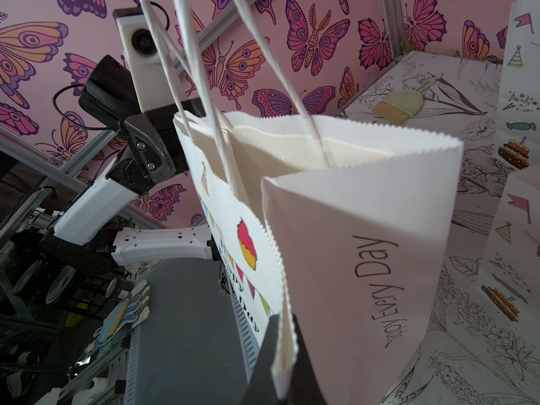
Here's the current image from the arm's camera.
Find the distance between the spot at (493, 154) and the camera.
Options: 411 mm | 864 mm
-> 411 mm
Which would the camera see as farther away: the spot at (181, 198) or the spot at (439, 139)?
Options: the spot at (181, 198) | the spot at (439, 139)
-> the spot at (181, 198)
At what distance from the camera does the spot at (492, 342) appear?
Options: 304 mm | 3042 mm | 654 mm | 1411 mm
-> 304 mm
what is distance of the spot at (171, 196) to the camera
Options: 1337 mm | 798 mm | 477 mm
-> 798 mm
